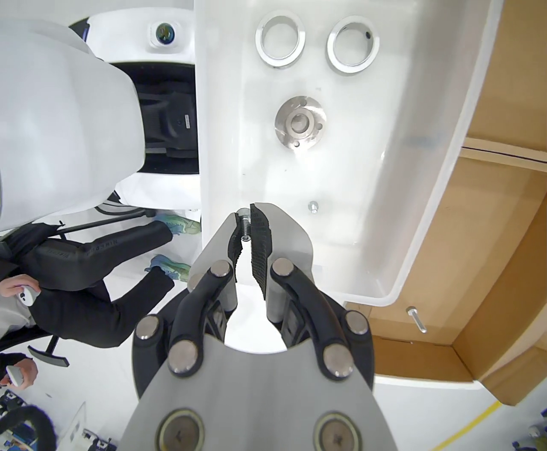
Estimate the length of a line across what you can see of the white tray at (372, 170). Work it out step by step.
Real size ≈ 19.3 cm
Opposite edges: (200, 153), (458, 153)
Size in the image = 458 - 200 = 258 px
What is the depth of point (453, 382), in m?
0.27
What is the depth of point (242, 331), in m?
0.40
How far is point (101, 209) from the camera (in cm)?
113.5
